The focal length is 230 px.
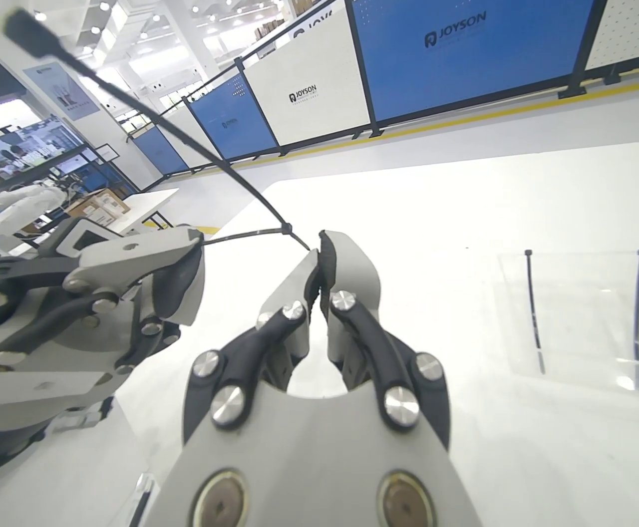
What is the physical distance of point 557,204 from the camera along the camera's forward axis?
10.96 inches

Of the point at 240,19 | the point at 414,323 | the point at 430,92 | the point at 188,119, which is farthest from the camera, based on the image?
the point at 240,19

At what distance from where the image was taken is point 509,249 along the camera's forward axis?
0.261 meters

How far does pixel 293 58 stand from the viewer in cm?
189.4

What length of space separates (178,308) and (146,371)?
323mm

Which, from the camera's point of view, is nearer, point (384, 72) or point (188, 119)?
point (384, 72)

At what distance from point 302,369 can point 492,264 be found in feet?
0.823

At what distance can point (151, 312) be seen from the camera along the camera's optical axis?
11.4 cm

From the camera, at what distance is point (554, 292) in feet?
0.704

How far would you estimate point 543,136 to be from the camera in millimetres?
1242

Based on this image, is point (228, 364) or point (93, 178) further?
point (93, 178)

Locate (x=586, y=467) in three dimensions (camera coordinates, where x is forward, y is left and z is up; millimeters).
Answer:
(138, -159, -139)

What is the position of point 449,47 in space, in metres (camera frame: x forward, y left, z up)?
(1.444, -0.744, 1.299)

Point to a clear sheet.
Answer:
[574, 300]

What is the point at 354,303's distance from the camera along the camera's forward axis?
8.3 cm

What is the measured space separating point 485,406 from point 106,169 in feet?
16.661

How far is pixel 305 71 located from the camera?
6.322 ft

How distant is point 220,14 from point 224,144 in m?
2.306

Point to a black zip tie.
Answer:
(165, 124)
